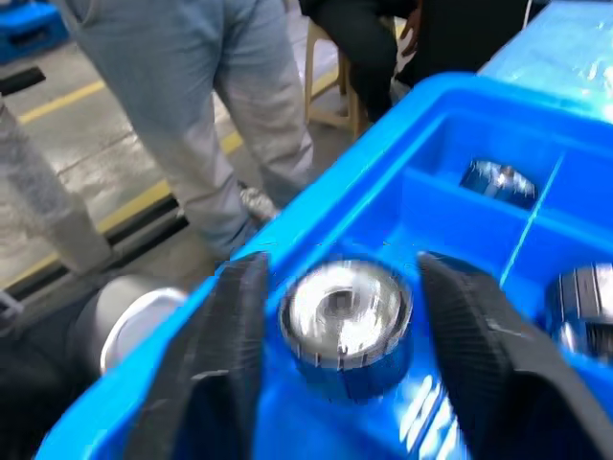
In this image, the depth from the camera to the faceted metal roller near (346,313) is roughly 98 millimetres.
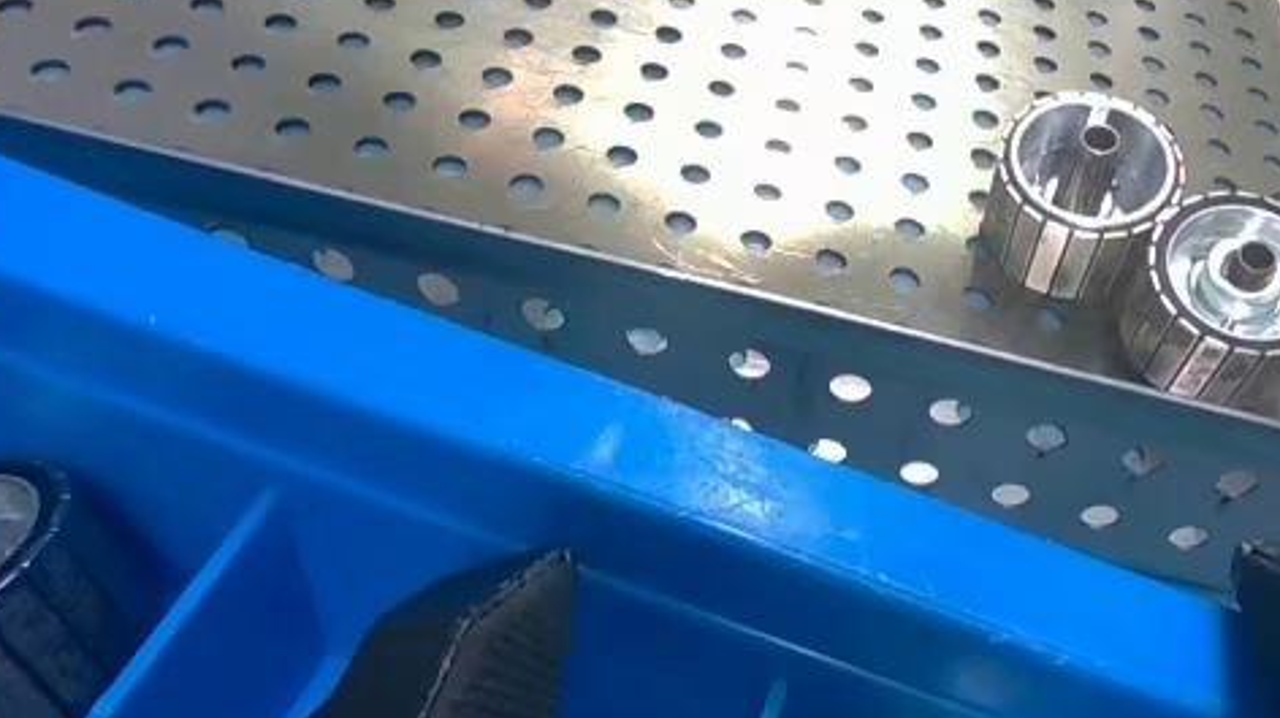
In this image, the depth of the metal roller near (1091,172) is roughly 220 millimetres.
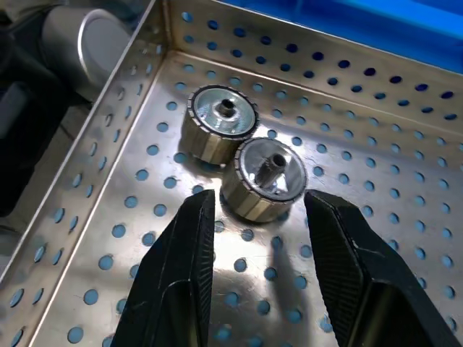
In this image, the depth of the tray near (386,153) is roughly 158 millimetres.
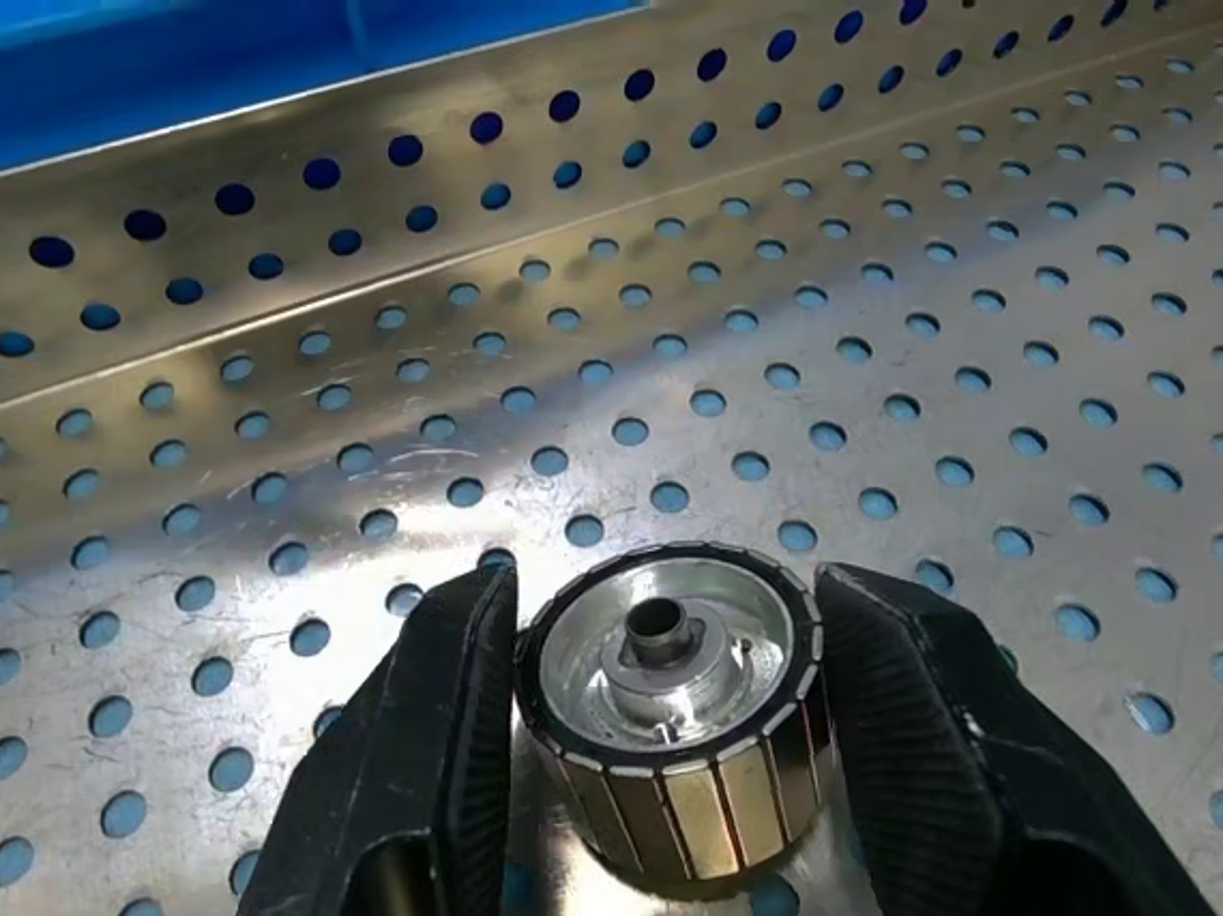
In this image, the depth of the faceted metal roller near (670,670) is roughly 94 millimetres.
